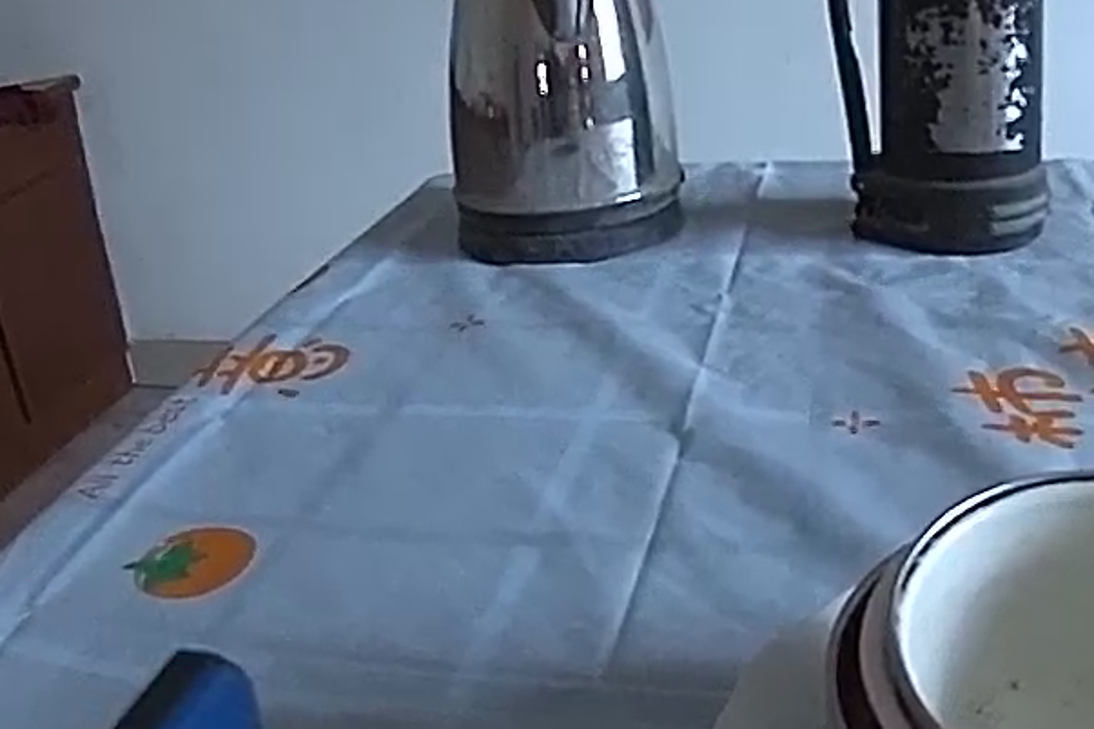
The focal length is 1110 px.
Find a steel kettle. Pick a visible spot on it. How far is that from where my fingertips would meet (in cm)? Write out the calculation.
Where the fingertips would meet: pixel (706, 631), depth ≈ 13.1 cm
Steel kettle: pixel (565, 155), depth ≈ 71.2 cm
Ahead = object depth − fingertip depth = 71.2 − 13.1 = 58.1 cm
Right of the fingertips ≈ -9.3 cm
Down from the fingertips ≈ -15.7 cm
Total distance = √(ahead² + right² + down²) = √(58.1² + (-9.3)² + (-15.7)²) = 60.9 cm
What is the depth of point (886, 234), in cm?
71.8
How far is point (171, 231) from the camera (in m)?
2.35
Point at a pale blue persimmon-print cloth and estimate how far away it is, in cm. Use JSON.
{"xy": [536, 506], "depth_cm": 44.9}
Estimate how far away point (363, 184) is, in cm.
220.8
